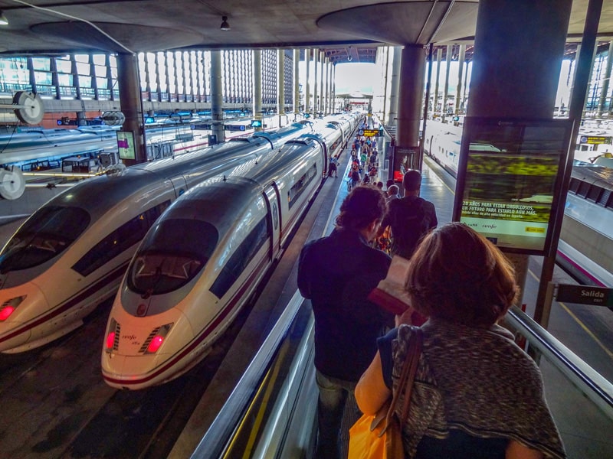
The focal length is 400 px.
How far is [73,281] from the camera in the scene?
6562 millimetres

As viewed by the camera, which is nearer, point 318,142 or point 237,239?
point 237,239

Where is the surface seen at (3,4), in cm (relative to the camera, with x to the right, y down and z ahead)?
(-831, -619, 1109)

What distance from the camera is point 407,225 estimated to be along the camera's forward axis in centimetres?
428

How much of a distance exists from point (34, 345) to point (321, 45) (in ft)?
48.4

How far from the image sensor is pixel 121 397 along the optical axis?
5.61m

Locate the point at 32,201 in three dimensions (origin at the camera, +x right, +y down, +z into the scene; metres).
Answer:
(-10.95, -1.12, 16.16)

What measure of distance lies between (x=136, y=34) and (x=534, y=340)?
53.4 ft

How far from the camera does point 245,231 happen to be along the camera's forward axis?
273 inches

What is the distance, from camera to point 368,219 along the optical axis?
2.56m

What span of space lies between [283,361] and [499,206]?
2.58 meters

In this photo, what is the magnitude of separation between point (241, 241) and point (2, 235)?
31.6 feet

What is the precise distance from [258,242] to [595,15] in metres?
5.68

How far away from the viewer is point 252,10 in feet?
37.6

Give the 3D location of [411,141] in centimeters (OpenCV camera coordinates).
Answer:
(387, -322, 1485)

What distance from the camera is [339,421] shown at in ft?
9.20

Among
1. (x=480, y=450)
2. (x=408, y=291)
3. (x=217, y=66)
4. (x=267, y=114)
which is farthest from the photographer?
(x=267, y=114)

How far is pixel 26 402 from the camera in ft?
17.9

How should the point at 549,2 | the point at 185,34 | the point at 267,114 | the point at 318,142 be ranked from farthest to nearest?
the point at 267,114
the point at 318,142
the point at 185,34
the point at 549,2

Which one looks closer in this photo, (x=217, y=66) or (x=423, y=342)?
(x=423, y=342)

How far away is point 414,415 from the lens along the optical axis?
1261mm

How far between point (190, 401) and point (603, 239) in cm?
1101

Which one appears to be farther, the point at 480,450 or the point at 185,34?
the point at 185,34
